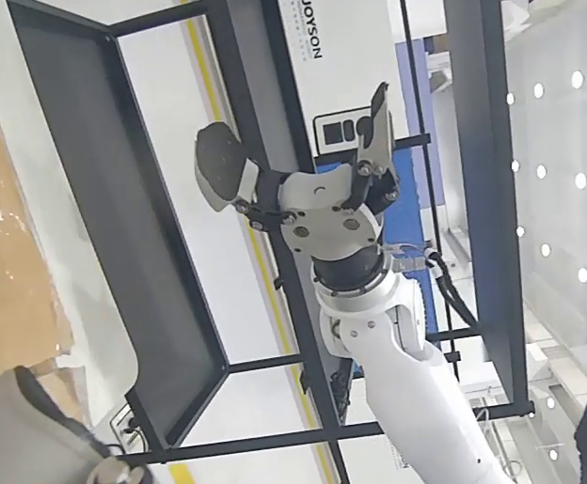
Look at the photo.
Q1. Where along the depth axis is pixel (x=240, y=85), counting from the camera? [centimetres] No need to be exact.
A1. Roughly 68 cm.

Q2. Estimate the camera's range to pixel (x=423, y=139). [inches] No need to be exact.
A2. Roughly 108 in.

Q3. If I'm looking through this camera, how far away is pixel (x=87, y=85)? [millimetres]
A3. Roughly 969 mm from the viewpoint.

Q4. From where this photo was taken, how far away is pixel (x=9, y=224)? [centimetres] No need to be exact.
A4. It's 22 cm away.

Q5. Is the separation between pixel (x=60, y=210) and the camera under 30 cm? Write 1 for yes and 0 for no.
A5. 0

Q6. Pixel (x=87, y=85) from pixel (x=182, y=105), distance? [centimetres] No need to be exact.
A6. That's roughly 170 cm.

